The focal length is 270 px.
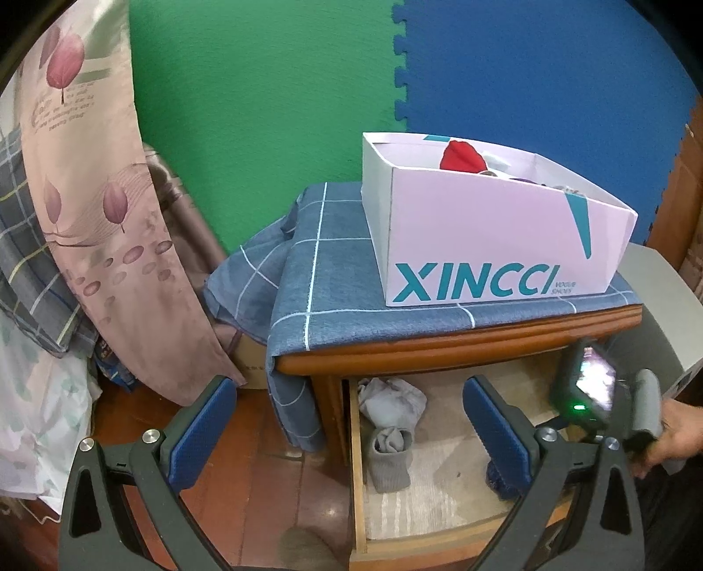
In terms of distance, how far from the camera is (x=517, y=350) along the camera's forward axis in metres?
0.20

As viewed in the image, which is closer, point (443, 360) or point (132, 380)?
point (443, 360)

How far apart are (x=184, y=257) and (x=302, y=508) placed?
65.2cm

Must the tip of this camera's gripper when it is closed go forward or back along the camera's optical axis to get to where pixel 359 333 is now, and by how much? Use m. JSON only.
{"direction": "forward", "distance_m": 0.062}

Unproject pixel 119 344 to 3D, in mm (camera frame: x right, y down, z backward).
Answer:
(-494, 99, -416)

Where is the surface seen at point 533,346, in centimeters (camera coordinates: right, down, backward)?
(16.6, 4.4, -20.2)

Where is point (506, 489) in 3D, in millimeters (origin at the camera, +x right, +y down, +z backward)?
(218, 267, -259)

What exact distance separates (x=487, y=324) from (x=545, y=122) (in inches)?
22.16

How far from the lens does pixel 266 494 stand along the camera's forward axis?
1.547ft

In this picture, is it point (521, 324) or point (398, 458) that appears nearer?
point (521, 324)

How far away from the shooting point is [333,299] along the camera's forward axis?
23.1 cm

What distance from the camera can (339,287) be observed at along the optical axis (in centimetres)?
24.3

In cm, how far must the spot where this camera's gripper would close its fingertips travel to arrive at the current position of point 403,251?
9.7

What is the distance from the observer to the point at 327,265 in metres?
0.27

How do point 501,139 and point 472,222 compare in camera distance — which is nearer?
point 472,222

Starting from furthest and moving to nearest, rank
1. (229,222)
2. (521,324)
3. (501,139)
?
(229,222) → (501,139) → (521,324)

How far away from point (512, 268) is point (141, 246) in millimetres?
610

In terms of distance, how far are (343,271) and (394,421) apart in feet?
0.69

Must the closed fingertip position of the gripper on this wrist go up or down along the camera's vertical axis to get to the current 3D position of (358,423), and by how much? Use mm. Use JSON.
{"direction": "down", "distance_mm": 115}

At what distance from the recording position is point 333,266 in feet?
0.88

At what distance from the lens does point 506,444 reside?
67 millimetres

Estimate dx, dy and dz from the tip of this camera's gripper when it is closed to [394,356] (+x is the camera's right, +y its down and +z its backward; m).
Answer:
(0.034, 0.010, -0.070)

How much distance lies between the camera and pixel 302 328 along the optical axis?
20.1cm

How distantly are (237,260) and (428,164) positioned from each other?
0.40 metres

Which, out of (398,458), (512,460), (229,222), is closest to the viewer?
(512,460)

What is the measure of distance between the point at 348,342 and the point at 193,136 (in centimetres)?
61.3

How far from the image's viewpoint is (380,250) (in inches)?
9.19
